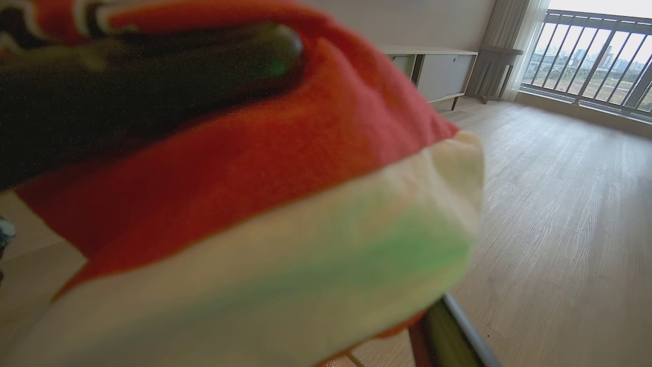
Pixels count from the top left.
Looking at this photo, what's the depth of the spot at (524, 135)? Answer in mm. roughly 1905mm
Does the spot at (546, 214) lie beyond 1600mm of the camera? no
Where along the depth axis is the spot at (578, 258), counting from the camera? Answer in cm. roughly 83.5cm
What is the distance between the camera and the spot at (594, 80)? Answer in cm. roughly 255.9cm
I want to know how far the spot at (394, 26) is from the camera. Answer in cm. roughly 183.6cm
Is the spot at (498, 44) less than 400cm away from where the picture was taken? yes
